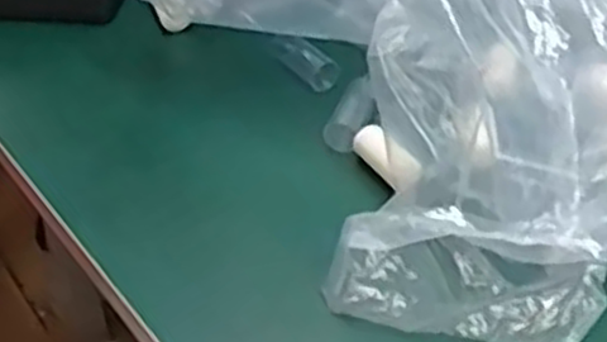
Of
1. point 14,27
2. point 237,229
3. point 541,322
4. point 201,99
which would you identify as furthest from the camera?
point 14,27

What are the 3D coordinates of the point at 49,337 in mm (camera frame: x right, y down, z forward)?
(-362, 237, 1301)

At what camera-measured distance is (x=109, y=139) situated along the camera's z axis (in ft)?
1.768

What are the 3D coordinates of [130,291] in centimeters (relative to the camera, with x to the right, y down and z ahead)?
(-8.6, 6.0, 45.3)

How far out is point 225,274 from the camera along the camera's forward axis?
18.22 inches

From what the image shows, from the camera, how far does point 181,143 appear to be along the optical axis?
544mm

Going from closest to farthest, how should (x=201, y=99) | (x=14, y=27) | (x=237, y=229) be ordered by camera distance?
1. (x=237, y=229)
2. (x=201, y=99)
3. (x=14, y=27)

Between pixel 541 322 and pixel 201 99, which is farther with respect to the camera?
pixel 201 99

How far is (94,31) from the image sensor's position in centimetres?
64.3

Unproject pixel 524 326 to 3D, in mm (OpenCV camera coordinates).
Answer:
(96, 67, 410)

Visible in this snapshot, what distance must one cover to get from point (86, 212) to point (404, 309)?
7.10 inches

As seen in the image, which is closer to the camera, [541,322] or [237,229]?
[541,322]

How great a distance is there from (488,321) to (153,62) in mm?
299

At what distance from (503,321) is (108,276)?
19.4 cm

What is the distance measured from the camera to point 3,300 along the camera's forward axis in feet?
4.305

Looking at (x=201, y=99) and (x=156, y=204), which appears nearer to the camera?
(x=156, y=204)

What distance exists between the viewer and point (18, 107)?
57.7 centimetres

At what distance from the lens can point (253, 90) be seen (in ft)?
1.927

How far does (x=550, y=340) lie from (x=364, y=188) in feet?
0.480

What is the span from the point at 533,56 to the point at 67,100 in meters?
0.294

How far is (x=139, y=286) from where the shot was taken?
45.5cm

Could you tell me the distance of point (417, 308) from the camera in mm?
440

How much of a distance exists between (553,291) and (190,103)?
0.852 ft
